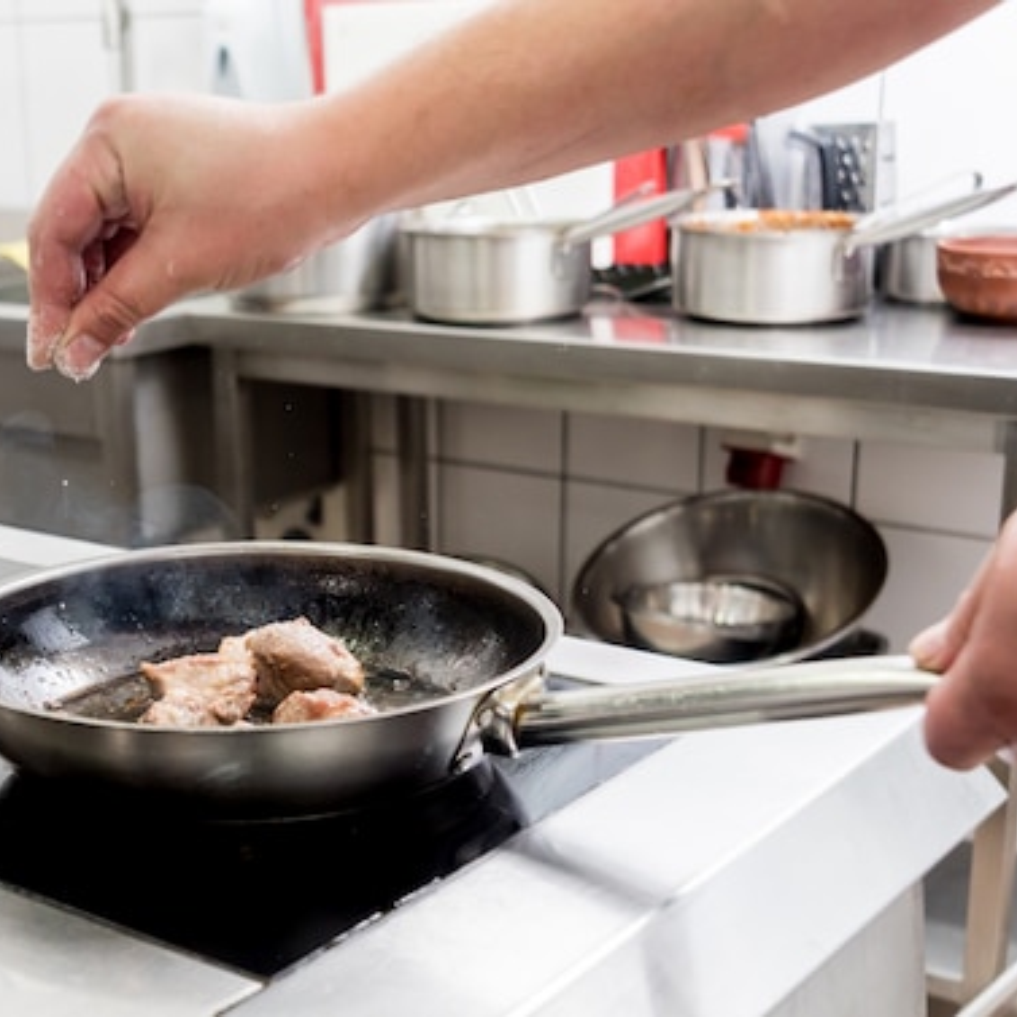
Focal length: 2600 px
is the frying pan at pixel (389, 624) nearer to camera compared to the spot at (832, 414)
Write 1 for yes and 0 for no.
1

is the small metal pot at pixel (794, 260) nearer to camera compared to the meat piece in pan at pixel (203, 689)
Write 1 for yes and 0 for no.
0

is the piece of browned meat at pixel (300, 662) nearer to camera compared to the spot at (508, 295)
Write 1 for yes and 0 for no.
1

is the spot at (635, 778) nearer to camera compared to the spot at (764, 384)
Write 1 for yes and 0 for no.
1

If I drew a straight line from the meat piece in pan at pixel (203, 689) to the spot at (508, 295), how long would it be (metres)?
About 1.22 m

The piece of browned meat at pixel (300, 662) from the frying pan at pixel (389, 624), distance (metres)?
About 0.11 m

